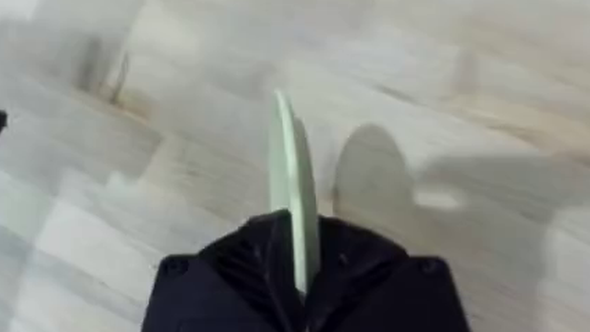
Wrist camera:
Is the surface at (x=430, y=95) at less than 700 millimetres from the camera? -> Yes.
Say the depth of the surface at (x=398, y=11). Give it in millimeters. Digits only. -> 369
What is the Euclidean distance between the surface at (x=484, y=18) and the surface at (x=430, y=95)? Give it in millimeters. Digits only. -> 63
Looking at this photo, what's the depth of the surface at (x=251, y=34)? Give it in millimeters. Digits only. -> 396
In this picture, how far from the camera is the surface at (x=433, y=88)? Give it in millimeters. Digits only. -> 362
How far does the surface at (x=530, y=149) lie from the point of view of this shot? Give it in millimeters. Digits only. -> 346
